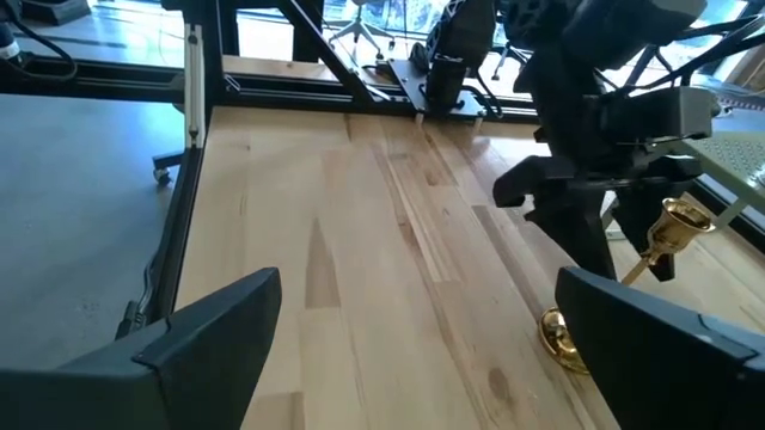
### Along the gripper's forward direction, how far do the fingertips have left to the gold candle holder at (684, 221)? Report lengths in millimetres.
Approx. 142 mm

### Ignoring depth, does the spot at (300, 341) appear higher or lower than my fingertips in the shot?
Lower

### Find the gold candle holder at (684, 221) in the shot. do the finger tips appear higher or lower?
Lower

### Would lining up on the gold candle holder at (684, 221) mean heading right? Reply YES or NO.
YES

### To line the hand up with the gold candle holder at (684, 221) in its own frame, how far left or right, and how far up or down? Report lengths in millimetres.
185 mm right / 38 mm down

